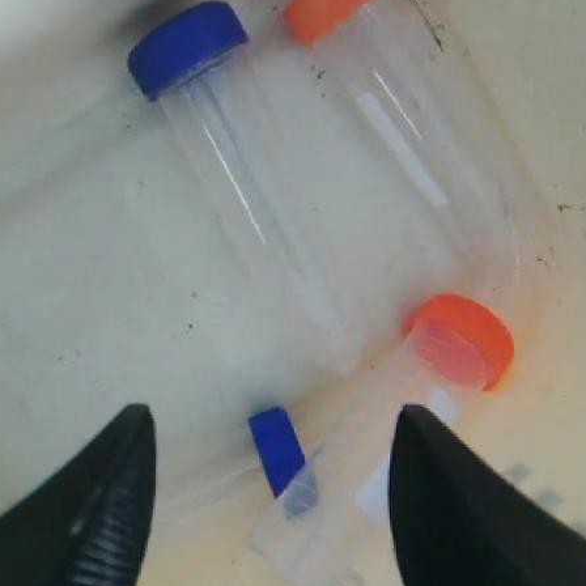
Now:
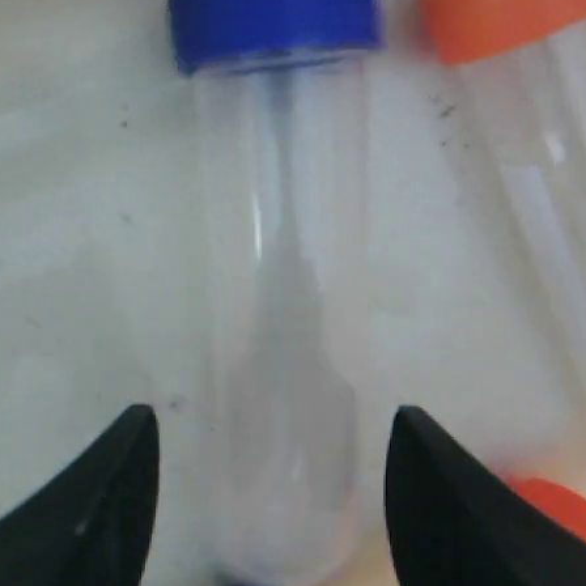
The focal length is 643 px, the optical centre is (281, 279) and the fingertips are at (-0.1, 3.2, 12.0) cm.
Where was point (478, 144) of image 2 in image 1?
[342, 90]
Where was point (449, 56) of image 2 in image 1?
[305, 40]
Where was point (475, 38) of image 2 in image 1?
[314, 25]
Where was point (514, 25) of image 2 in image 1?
[331, 13]
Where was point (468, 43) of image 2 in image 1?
[312, 29]
